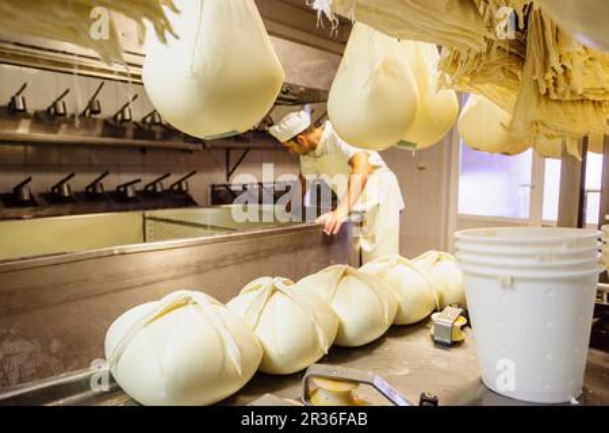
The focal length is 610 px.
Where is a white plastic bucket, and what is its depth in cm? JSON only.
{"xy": [529, 263], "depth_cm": 111.7}
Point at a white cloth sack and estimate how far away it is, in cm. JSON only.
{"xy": [182, 351], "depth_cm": 109.1}
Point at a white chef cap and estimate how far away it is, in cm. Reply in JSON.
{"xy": [291, 126], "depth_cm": 315.2}
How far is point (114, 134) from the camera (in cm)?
414.7
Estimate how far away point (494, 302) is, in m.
1.167
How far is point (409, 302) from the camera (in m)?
1.534
